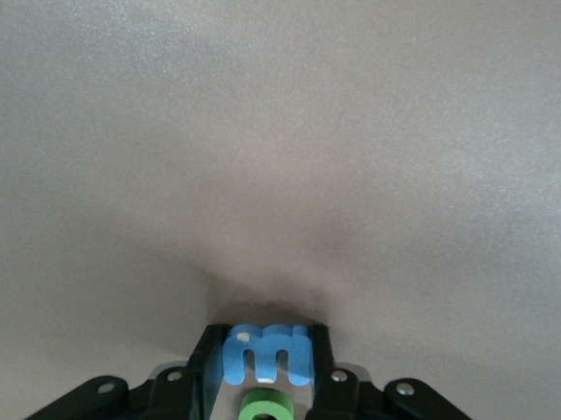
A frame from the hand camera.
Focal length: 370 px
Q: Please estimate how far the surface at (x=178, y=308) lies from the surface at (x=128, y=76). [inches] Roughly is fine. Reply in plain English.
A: The direct distance between the surface at (x=178, y=308) and the surface at (x=128, y=76) works out to 4 in.
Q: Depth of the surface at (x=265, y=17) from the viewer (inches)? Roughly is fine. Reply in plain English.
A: The camera is separated from the surface at (x=265, y=17) by 5 in.
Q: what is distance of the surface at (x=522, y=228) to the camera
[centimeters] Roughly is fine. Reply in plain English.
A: In camera coordinates, the surface at (x=522, y=228) has a depth of 14 cm.
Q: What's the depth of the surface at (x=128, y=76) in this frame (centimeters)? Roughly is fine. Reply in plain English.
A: Relative to the camera, the surface at (x=128, y=76) sits at a depth of 14 cm.
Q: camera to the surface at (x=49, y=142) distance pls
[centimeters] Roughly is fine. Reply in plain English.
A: In camera coordinates, the surface at (x=49, y=142) has a depth of 14 cm.
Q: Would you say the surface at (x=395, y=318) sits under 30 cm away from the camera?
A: yes
